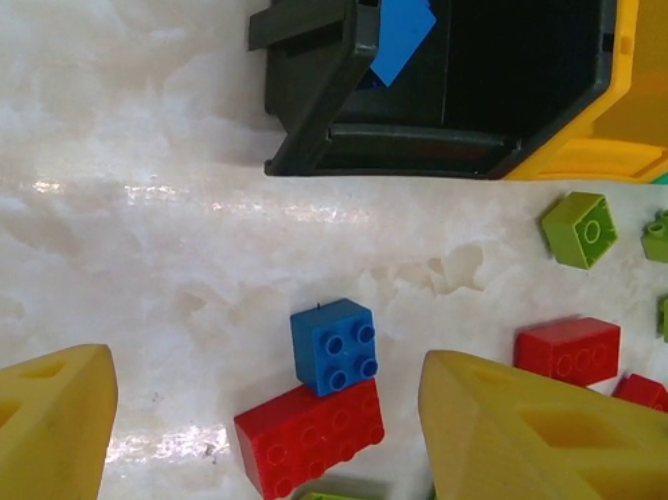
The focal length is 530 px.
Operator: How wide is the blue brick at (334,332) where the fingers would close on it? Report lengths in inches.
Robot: Around 1.4 in, I'd say.
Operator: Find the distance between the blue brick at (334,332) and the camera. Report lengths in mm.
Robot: It's about 226 mm away.
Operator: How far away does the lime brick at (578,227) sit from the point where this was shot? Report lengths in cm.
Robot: About 29.0 cm.
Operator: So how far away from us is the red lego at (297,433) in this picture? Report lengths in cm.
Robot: Roughly 22.4 cm.
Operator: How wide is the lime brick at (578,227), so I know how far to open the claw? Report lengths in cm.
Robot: 3.7 cm or so.
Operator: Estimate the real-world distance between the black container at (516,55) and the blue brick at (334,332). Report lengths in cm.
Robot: I'd say 14.4 cm.
